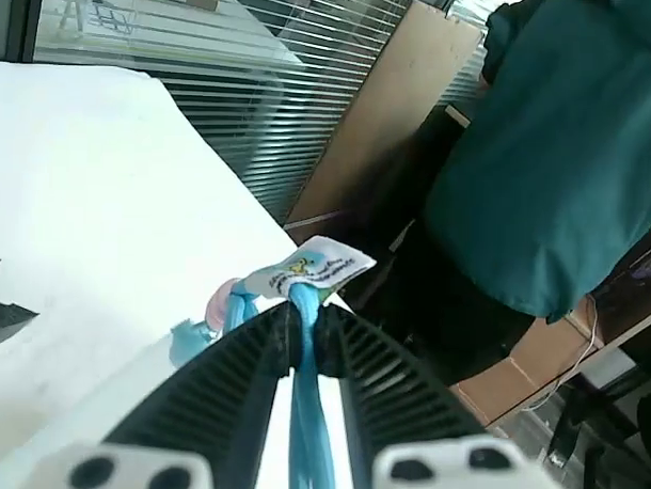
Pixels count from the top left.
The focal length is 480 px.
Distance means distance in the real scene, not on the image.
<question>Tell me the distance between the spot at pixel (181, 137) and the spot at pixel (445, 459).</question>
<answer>67.6 centimeters</answer>
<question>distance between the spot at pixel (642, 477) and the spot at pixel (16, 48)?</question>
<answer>254.3 centimeters</answer>
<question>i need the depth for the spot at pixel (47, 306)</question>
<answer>41.5 centimeters</answer>
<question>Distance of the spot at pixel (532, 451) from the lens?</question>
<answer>182.6 centimeters</answer>
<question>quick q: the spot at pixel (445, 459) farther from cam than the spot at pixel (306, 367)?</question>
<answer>nope</answer>
